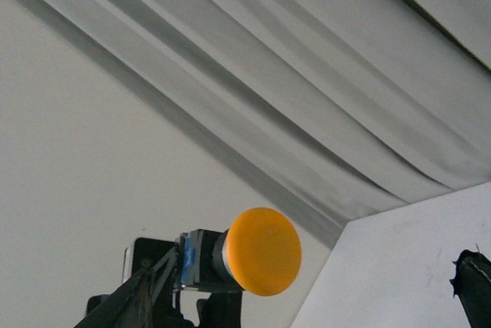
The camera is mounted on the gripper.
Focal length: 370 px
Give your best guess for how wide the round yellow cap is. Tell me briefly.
The physical width of the round yellow cap comes out to 32 millimeters.

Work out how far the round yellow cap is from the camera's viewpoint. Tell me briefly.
The range from the camera to the round yellow cap is 143 millimeters.

